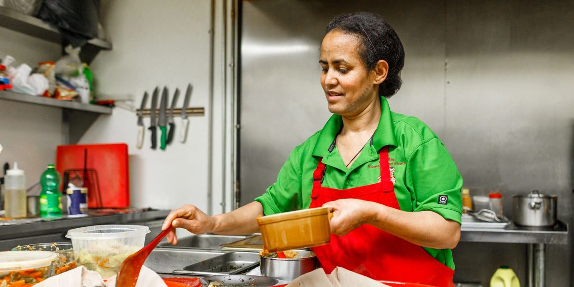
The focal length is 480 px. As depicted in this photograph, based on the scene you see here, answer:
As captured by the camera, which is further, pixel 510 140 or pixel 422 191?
pixel 510 140

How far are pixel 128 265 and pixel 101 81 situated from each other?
295cm

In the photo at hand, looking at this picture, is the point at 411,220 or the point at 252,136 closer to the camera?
the point at 411,220

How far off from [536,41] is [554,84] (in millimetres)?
281

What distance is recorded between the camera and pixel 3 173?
10.0 feet

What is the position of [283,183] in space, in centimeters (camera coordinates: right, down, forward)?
(-1, 14, 168)

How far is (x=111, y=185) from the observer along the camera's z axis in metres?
3.36

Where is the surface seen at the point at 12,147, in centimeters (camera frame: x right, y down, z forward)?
(-182, 3, 321)

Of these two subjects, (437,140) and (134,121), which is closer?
(437,140)

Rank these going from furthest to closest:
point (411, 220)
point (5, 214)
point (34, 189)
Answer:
point (34, 189), point (5, 214), point (411, 220)

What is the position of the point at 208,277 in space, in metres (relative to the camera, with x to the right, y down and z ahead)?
(-0.20, 0.35, 1.25)

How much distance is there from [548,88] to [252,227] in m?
2.20

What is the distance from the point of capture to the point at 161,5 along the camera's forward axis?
3.54m

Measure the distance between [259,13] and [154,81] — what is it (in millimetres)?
916

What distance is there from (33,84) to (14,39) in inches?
17.9

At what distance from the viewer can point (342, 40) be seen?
142 centimetres

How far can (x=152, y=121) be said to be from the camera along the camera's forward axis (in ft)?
11.5

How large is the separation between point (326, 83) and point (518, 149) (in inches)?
79.3

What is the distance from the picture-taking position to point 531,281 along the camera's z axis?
2.79m

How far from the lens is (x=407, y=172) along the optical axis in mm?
1394

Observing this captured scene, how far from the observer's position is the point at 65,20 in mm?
3119

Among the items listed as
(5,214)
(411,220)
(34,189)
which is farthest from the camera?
(34,189)

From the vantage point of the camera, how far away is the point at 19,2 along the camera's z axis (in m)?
2.93
